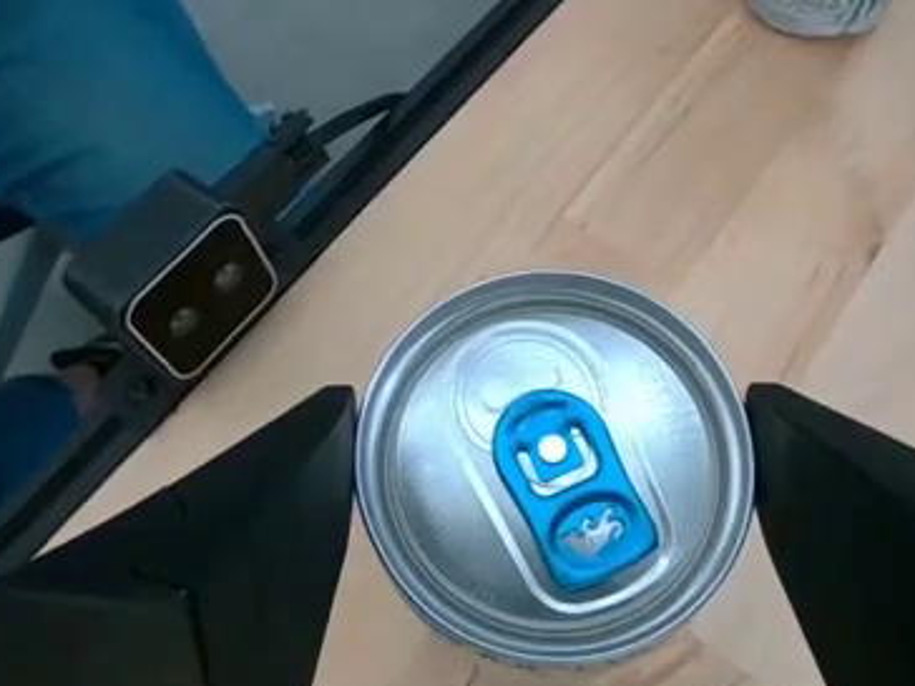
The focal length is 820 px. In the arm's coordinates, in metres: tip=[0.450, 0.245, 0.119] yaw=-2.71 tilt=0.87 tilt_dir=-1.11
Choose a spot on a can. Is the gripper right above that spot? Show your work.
Can: pixel (554, 443)
Going straight down, the gripper lands at: (563, 413)
Gap right in the picture: about -0.002 m
Gap up in the picture: about -0.005 m
Picture right, in the arm's axes = (cos(yaw), sin(yaw)) = (cos(-2.71), sin(-2.71)) = (-0.908, -0.418)
Picture up, in the arm's axes = (-sin(yaw), cos(yaw)) = (0.418, -0.908)
Move = gap right * picture right + gap up * picture up = -0.002 * (-0.908, -0.418) + (-0.005) * (0.418, -0.908) = (0.000, 0.005) m
Goal = tip + move = (0.450, 0.245) + (0.000, 0.005) = (0.450, 0.250) m
Length of the move = sqrt(0.000^2 + 0.005^2) = 0.005 m
Lined up (within 0.02 m)? 0.005 < 0.02, so yes
